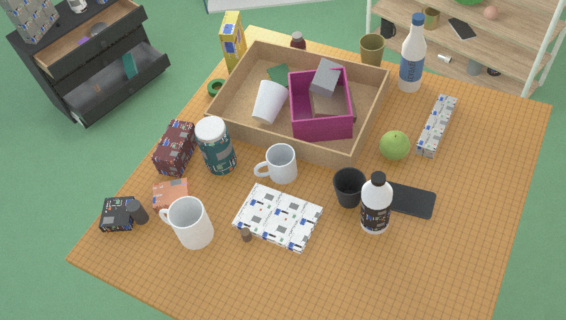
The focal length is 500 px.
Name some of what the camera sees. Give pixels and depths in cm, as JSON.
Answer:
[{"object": "bottle", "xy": [376, 204], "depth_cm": 102.3}, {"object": "cup", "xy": [269, 101], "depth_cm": 129.3}, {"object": "box", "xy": [232, 39], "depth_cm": 133.8}, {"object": "cylinder", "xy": [245, 235], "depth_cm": 112.5}]

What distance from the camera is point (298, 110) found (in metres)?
1.358

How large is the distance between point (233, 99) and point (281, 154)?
268 mm

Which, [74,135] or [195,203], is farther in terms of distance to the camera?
[74,135]

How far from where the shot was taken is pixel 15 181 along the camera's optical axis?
2.303 meters

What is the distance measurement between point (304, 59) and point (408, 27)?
1.137 metres

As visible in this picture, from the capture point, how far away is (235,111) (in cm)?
138.3

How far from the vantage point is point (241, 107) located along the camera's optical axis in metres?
1.390

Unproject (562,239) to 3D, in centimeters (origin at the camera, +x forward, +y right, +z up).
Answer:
(187.5, 104.4, -29.5)

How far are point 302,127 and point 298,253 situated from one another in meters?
0.314

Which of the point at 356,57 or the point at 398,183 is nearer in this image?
the point at 398,183

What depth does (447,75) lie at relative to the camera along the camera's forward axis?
239.4 centimetres

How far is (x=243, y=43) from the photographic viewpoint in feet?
4.744

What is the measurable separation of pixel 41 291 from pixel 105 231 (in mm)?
992

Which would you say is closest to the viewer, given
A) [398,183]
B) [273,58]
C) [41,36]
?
[398,183]

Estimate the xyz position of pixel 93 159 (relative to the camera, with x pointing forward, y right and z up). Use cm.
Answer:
(233.2, -88.1, 0.2)

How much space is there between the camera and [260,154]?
1.292 metres

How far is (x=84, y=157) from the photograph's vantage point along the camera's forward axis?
2.347 m
